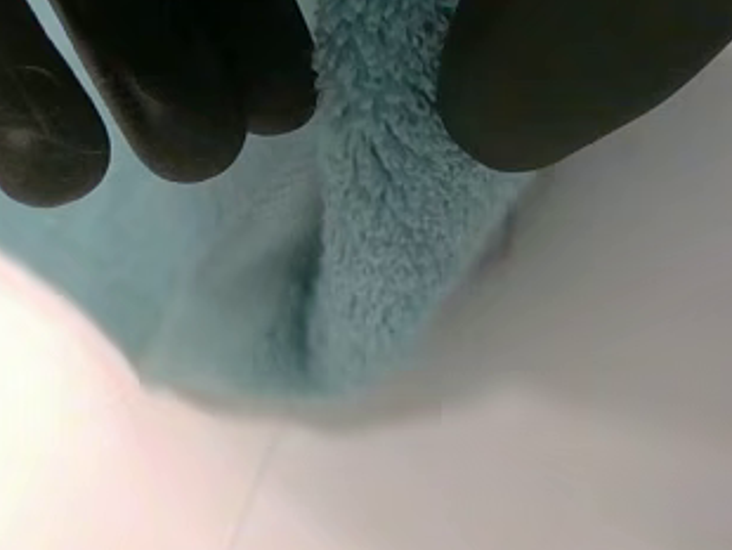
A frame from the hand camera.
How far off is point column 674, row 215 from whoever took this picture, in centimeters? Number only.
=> 17.4
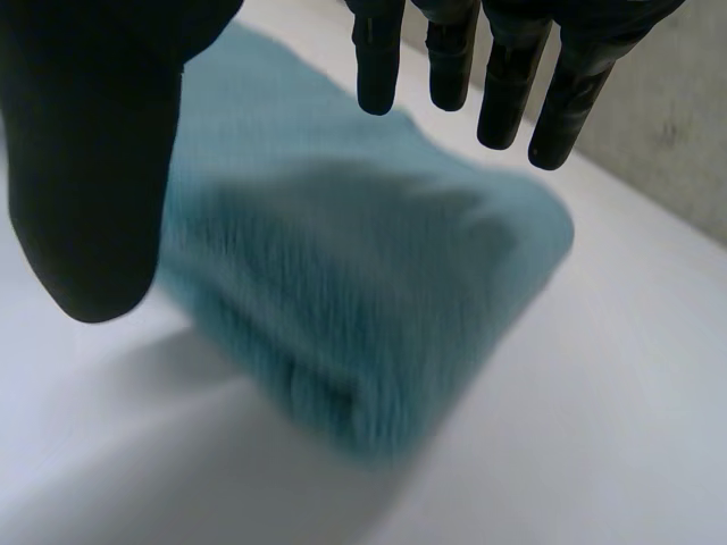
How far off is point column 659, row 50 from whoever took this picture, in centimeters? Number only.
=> 51.2
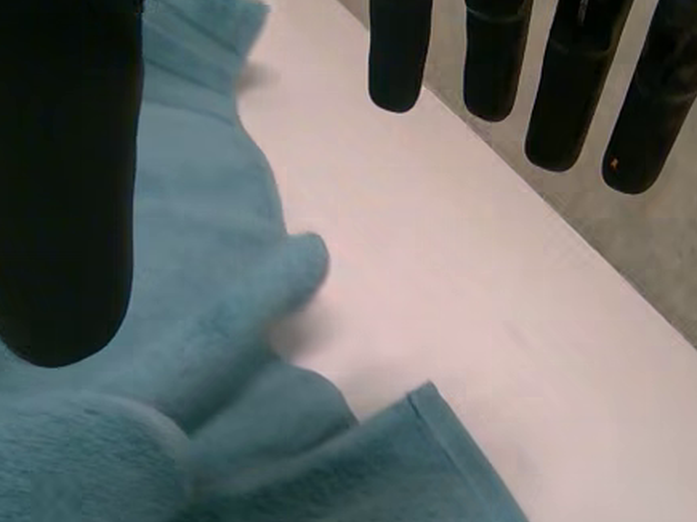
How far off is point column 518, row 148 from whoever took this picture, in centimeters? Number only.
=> 72.1
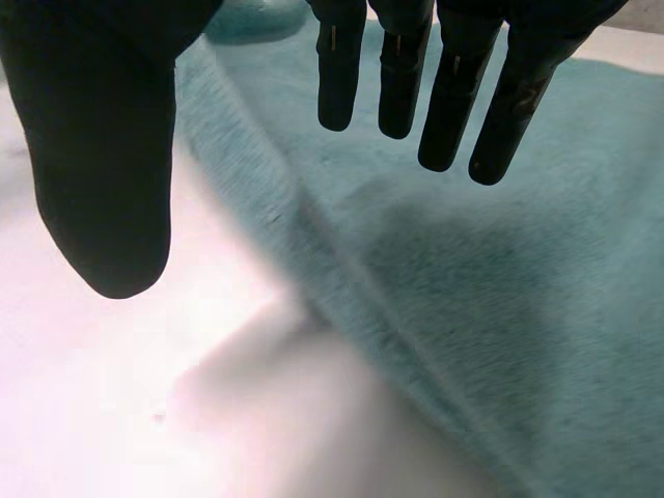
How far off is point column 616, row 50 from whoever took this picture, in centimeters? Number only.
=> 50.8
